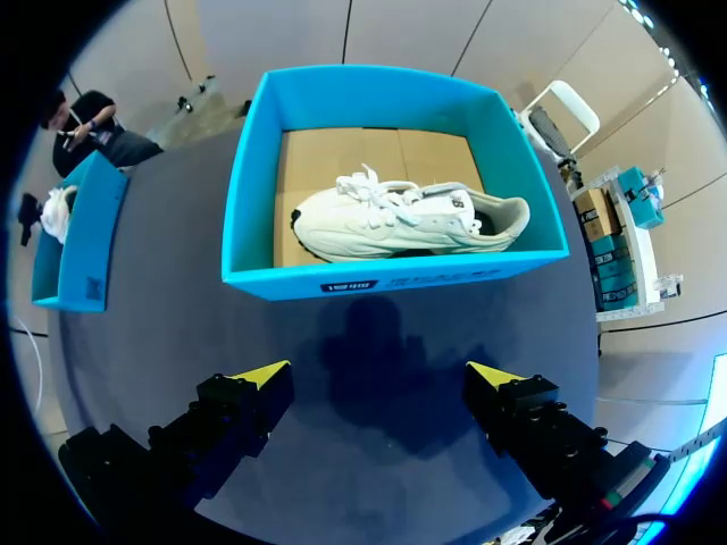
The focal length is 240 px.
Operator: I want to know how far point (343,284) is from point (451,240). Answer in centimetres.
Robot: 12.4 cm
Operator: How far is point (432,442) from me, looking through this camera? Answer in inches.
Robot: 11.6 in
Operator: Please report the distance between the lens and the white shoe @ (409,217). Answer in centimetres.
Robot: 23.4 cm
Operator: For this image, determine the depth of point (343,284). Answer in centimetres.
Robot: 23.3 cm
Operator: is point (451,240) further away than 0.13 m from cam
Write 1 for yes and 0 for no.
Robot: 1
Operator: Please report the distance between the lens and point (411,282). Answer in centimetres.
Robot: 27.3 cm
